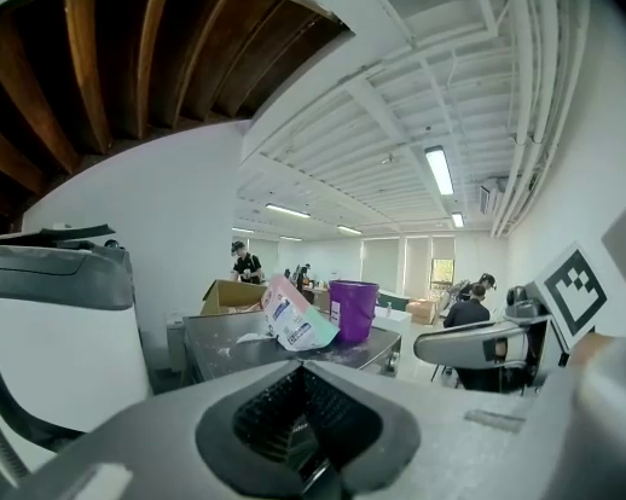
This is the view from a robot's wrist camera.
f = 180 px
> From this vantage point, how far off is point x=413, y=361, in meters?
Estimated at 2.171 meters.
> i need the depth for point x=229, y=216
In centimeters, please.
Its depth is about 155.0 centimeters.
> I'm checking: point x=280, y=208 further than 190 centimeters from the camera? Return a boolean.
true
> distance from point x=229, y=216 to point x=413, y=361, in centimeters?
Straight line: 298.3 centimeters.
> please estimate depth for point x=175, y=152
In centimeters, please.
Its depth is about 114.5 centimeters.
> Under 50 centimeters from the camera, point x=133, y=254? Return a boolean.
false
